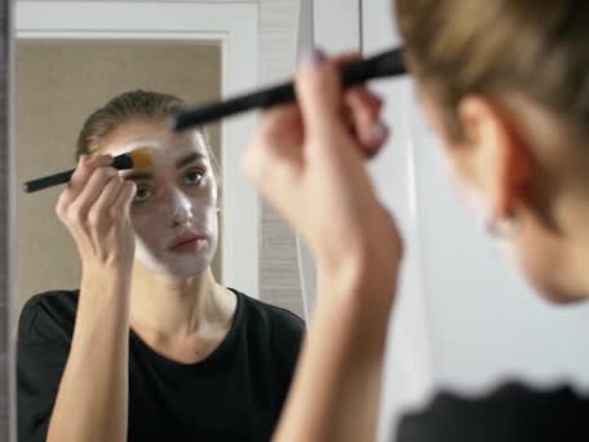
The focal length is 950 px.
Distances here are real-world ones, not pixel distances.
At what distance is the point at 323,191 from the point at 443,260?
422 millimetres

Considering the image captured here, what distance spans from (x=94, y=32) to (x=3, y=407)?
37cm

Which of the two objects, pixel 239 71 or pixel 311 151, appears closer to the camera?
pixel 311 151

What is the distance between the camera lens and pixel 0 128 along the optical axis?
0.92 meters

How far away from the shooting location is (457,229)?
902 millimetres

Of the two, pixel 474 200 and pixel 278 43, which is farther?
pixel 278 43

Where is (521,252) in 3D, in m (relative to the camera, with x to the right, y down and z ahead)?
(0.12, 0.02, 0.51)

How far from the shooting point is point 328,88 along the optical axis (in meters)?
0.54

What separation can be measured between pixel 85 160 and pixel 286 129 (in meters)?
0.36

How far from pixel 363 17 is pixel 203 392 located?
1.37 ft

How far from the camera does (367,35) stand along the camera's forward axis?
987 mm

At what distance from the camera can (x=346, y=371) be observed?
52 centimetres

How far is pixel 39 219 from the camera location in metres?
0.88

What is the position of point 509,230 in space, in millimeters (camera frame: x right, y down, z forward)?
(114, 5, 510)

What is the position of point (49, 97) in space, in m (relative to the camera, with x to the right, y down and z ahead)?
(-0.23, -0.12, 0.89)

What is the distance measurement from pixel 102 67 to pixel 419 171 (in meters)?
0.32

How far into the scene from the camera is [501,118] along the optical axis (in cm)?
48

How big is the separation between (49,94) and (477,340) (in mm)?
466

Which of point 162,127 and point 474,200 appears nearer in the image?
point 474,200

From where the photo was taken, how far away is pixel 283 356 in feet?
2.93

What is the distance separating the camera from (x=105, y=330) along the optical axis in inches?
33.4
